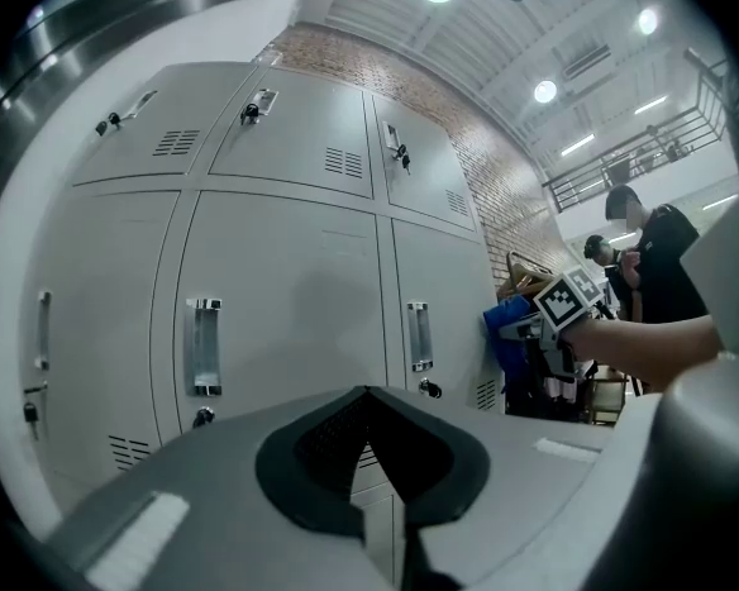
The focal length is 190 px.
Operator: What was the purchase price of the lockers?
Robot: The purchase price of the lockers cannot be determined from the photo.
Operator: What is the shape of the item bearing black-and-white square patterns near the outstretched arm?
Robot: It is shaped like a cube.
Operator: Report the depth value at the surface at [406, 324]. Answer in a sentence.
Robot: The camera is separated from the surface at [406, 324] by 28.3 cm.
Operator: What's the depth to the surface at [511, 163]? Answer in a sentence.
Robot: The surface at [511, 163] is at a depth of 283.7 cm.
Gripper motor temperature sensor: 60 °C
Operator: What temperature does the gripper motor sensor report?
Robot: 60 °C.
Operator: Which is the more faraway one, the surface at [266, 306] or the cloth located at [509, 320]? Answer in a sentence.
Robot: Seen from the camera, of the surface at [266, 306] and the cloth located at [509, 320] the further one is the cloth located at [509, 320].
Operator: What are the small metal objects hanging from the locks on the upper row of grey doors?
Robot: They are keys.
